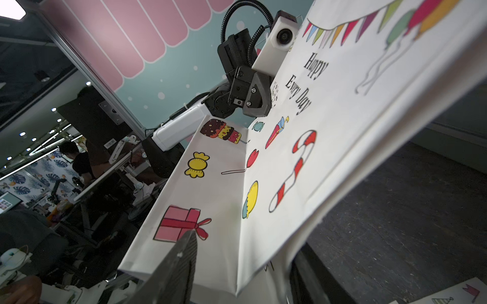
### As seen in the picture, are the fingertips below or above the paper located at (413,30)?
below

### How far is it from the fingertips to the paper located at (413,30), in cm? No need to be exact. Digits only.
11

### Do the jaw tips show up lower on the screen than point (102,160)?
yes

